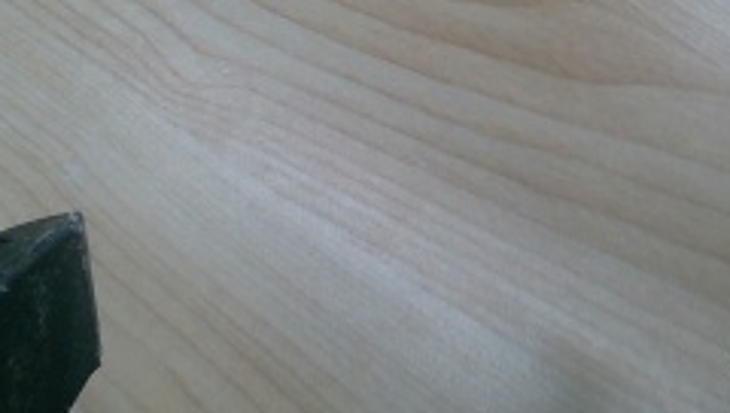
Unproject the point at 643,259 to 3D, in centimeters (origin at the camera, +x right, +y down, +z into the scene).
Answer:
(5.7, 1.1, 13.6)

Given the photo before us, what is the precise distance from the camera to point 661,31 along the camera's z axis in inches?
6.27

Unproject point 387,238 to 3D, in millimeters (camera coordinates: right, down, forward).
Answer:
(5, 7, 139)

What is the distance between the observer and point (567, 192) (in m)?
0.143

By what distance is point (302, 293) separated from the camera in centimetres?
13.5

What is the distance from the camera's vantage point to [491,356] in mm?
129

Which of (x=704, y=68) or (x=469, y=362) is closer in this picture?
(x=469, y=362)

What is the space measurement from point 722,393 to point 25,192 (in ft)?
0.489

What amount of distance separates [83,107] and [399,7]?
0.261ft

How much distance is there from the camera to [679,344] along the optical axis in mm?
129

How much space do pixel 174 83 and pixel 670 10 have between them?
4.80 inches

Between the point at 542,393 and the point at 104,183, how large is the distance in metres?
0.102

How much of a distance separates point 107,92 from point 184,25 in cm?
2.5

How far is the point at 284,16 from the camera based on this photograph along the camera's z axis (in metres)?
0.163

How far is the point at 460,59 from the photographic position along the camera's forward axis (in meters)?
0.157

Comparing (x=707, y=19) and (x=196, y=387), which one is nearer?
(x=196, y=387)

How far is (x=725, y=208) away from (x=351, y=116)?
0.274ft

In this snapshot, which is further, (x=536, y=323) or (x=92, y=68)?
(x=92, y=68)

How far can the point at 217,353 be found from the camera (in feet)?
0.428

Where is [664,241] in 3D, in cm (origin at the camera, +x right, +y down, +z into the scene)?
(6.3, 0.7, 13.8)

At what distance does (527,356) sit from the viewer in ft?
0.423
